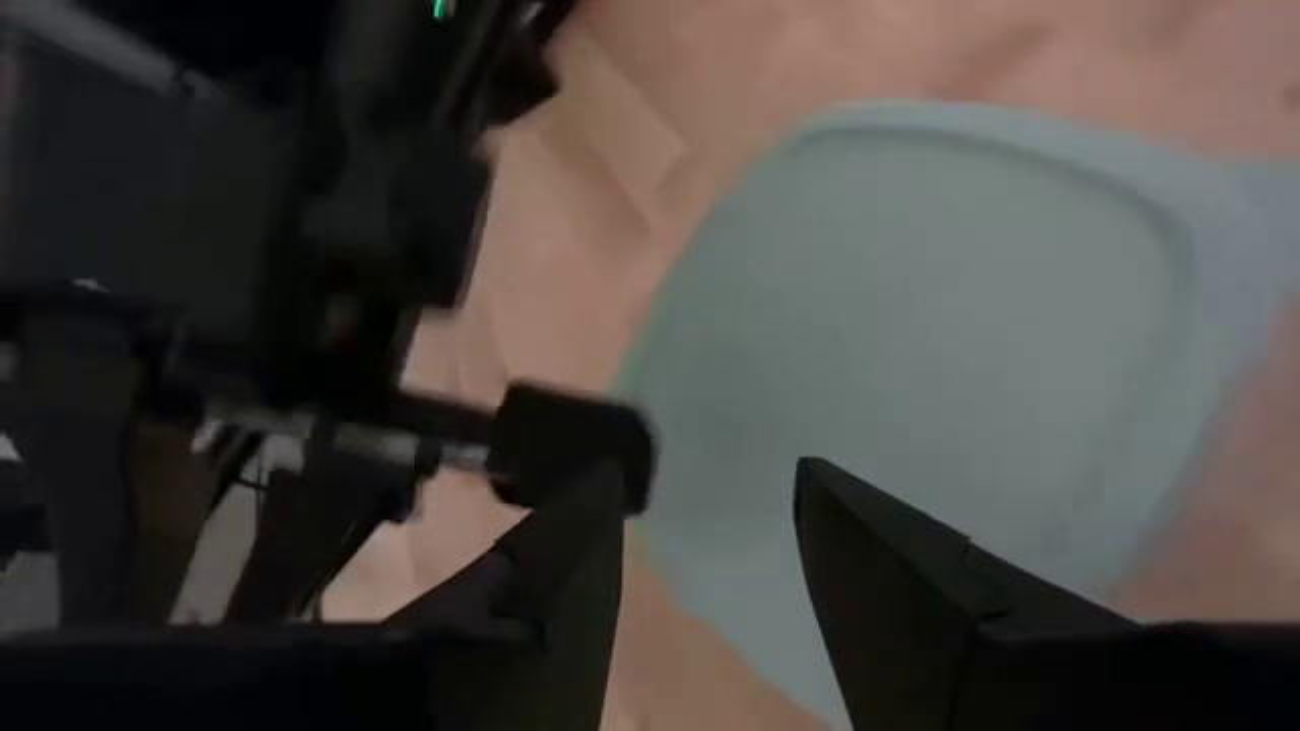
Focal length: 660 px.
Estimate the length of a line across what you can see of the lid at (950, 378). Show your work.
Actual span ≈ 22.4 cm
Edge pixels: (697, 231), (1169, 506)
Span in the image = √((1169 - 697)² + (506 - 231)²) = 546 px
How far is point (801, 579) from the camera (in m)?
0.246
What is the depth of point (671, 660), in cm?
27.3
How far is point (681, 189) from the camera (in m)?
0.358
